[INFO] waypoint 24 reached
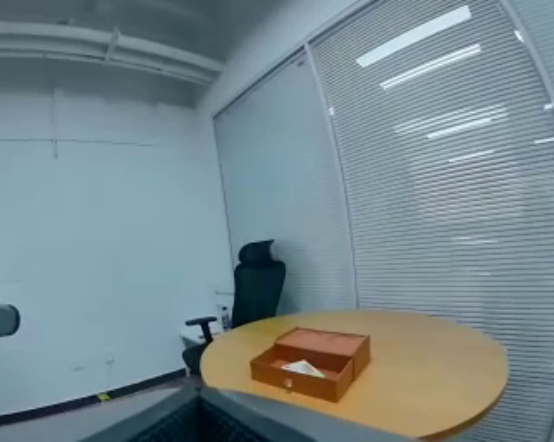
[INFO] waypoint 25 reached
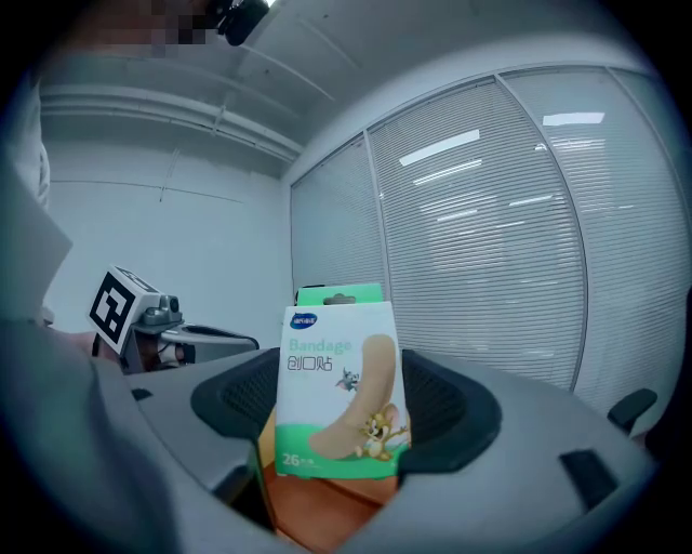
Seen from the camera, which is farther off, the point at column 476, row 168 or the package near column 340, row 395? the point at column 476, row 168
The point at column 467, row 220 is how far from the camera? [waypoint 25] 72 centimetres
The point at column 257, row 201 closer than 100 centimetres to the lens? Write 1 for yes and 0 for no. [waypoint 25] 0
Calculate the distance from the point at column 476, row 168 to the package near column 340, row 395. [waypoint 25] 112 centimetres
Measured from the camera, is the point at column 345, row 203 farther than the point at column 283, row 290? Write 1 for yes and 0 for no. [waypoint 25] 0
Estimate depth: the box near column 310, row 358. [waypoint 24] 68 centimetres
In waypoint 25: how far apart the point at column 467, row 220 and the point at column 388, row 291 62 centimetres
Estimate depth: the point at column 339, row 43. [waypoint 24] 153 centimetres
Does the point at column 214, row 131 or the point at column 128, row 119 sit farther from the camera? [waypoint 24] the point at column 214, row 131
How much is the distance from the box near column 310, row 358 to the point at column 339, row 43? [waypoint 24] 172 centimetres
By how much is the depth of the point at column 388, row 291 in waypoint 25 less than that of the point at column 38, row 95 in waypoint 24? 51 centimetres
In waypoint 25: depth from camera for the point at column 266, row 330 172 centimetres
